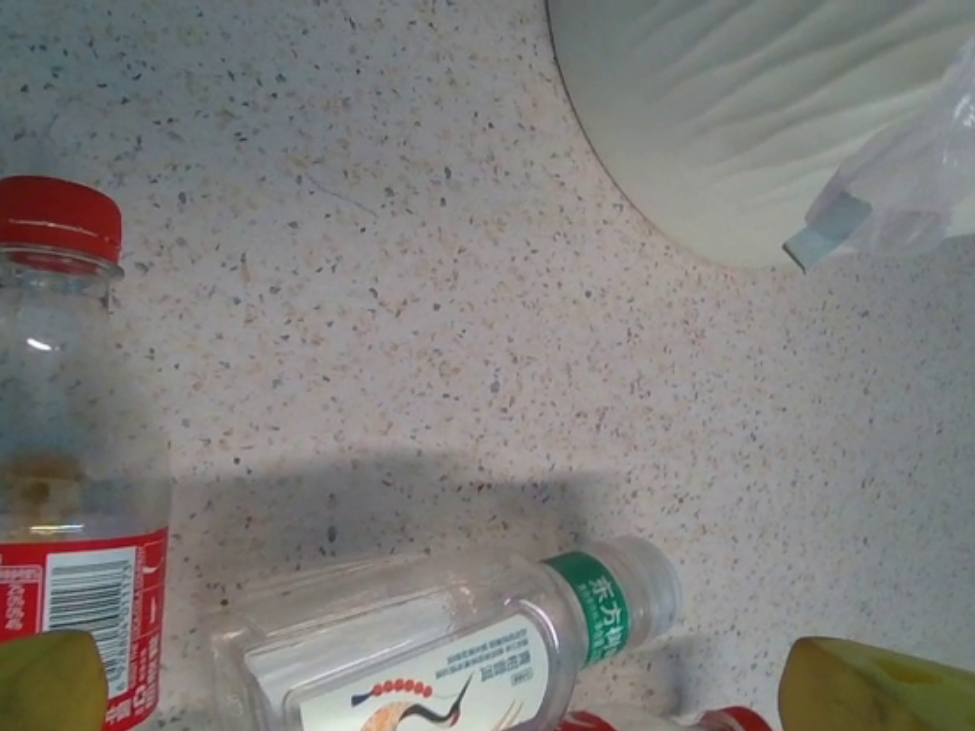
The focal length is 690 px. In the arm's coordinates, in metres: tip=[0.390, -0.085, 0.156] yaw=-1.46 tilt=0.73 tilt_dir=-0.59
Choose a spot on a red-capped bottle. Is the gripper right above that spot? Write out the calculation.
Red-capped bottle: at (21, 526)
Spot straight below the gripper: (219, 550)
Offset right in the picture: about -0.053 m
Offset up in the picture: about 0.015 m
Picture right, in the arm's axes = (cos(yaw), sin(yaw)) = (cos(-1.46), sin(-1.46)) = (0.111, -0.994)
Picture up, in the arm's axes = (-sin(yaw), cos(yaw)) = (0.994, 0.111)
Move = offset right * picture right + offset up * picture up = -0.053 * (0.111, -0.994) + 0.015 * (0.994, 0.111) = (0.009, 0.054) m
New position = tip + move = (0.390, -0.085) + (0.009, 0.054) = (0.399, -0.031) m
Distance to move = sqrt(0.009^2 + 0.054^2) = 0.055 m
Lined up (within 0.02 m)? 0.055 >= 0.02, so no
